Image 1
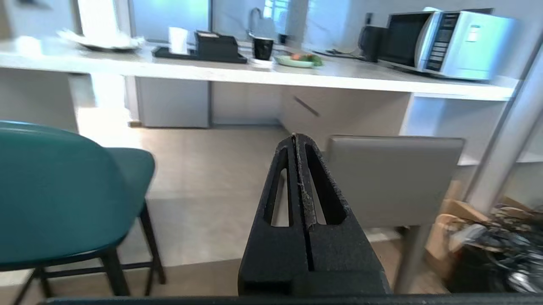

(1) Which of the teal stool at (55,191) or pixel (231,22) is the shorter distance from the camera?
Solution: The teal stool at (55,191).
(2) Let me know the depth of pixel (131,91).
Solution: About 2.46 metres.
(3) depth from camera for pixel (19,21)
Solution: About 3.32 metres.
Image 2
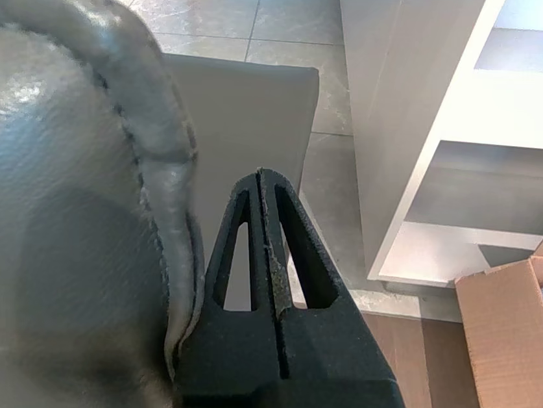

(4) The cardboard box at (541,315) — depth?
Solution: About 0.69 metres.
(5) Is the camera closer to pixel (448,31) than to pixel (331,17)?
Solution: Yes.
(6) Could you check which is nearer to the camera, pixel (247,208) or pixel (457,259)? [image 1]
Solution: Pixel (457,259).
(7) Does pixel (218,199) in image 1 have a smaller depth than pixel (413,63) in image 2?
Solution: No.
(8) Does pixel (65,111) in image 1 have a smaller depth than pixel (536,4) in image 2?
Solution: No.
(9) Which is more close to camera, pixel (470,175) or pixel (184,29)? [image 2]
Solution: Pixel (470,175).
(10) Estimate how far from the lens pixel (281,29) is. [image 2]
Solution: About 1.81 metres.
